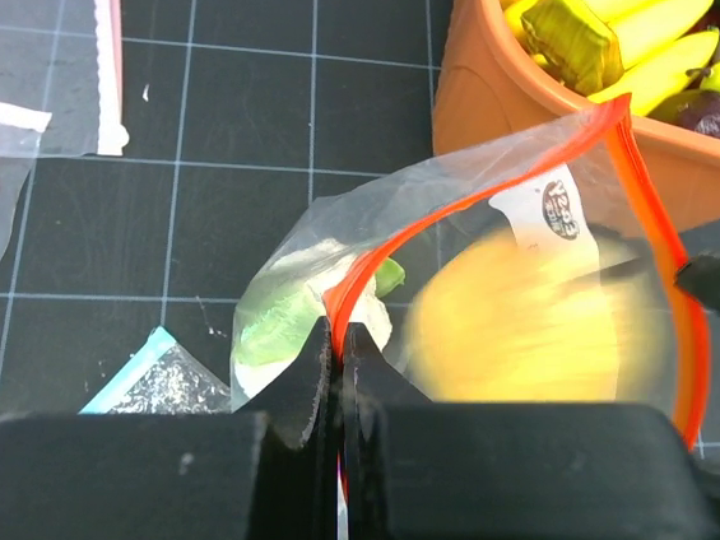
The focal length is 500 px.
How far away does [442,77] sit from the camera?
0.39m

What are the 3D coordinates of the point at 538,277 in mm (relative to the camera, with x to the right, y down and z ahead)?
(65, 3, 182)

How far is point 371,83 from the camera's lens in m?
0.43

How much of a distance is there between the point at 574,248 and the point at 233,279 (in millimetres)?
259

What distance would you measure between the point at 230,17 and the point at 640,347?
407 millimetres

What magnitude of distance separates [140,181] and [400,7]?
279mm

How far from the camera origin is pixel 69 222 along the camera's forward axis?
0.36 m

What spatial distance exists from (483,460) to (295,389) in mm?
65

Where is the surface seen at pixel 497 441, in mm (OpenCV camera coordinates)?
(9, 11, 33)

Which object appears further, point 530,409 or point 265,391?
point 265,391

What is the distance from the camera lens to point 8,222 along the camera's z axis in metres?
0.35

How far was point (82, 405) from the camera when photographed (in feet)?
1.09

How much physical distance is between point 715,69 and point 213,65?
1.205 ft

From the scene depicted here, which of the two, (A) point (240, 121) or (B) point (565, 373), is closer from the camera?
(B) point (565, 373)

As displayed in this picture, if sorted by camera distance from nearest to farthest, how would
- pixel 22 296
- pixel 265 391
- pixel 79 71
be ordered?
pixel 265 391 → pixel 22 296 → pixel 79 71

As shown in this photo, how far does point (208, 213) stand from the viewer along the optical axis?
0.38m

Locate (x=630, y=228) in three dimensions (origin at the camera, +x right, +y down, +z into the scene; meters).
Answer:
(0.089, -0.014, 0.166)

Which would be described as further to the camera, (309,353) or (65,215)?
(65,215)

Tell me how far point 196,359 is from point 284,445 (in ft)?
1.09

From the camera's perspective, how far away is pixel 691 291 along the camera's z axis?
15.9 cm

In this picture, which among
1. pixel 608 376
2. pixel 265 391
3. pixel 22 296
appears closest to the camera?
pixel 265 391

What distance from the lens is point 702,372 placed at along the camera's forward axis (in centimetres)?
16.5

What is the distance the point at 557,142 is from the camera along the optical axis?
0.492 ft
